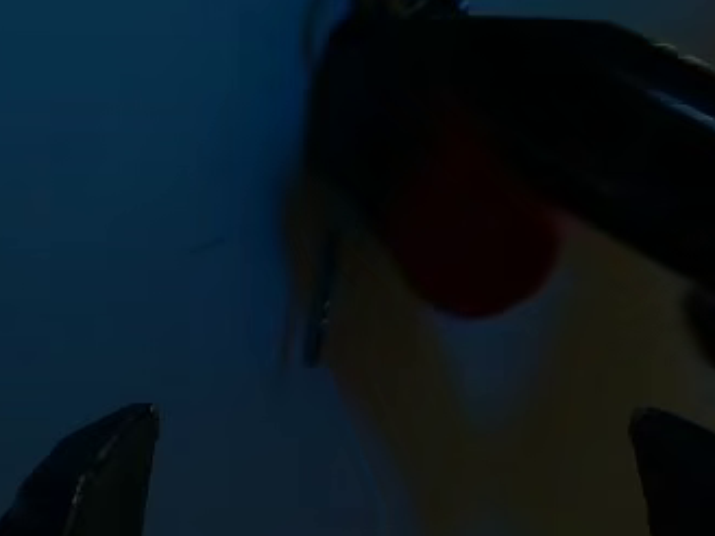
How far does the camera sit from the point at (251, 397)? (Unit: cm)

roughly 17.5 centimeters

Give an estimate of the distance between the point at (182, 3) and the point at (314, 369). (Unit: cm)

roughly 7.7 centimeters

What is the true 3D distance from the point at (332, 449) to the point at (402, 16)? (Unit: cm)

roughly 9.2 centimeters

